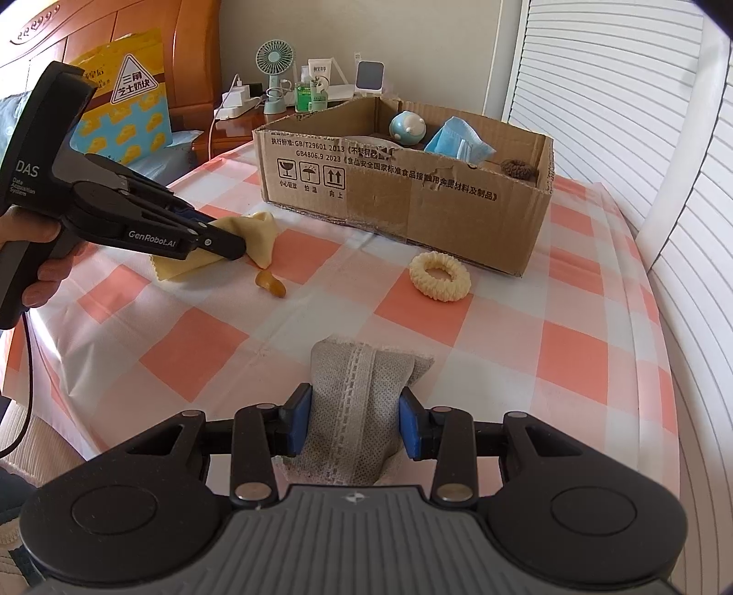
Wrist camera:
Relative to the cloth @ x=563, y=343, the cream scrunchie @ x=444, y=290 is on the left in the image.
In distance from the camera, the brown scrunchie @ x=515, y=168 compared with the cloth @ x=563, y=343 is farther.
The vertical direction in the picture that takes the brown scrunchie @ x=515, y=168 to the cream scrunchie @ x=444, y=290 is down.
